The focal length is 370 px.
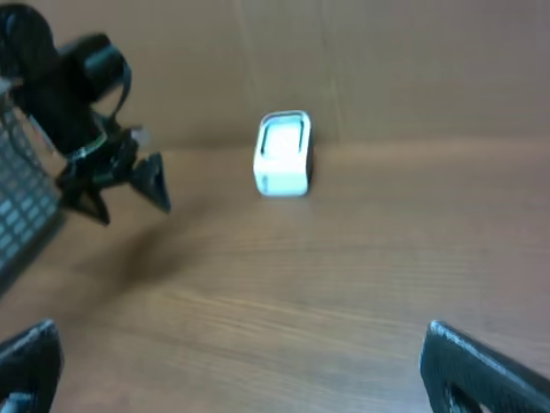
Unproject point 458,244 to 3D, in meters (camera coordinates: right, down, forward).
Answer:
(0.231, 0.049, 0.493)

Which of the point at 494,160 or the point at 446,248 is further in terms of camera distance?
the point at 494,160

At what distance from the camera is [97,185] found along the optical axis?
0.447 metres

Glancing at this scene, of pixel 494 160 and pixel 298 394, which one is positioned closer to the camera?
pixel 298 394

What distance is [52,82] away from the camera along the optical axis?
1.190ft

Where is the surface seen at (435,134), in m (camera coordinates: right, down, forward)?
(0.279, -0.125, 0.676)

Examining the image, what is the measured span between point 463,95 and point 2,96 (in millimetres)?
747

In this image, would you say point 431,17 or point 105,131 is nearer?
point 105,131

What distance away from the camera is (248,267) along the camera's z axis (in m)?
0.535

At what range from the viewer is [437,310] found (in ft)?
1.413

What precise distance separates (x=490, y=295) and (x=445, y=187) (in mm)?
195

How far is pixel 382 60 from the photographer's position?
62.0cm

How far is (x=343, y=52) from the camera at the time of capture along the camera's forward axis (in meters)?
0.627

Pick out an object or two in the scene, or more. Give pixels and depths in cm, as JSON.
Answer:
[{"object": "scanner", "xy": [284, 154], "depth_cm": 62.2}]

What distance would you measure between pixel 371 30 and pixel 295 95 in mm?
172

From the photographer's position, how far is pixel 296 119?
0.653 metres

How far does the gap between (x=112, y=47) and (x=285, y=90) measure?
353 mm

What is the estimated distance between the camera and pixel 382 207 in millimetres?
575
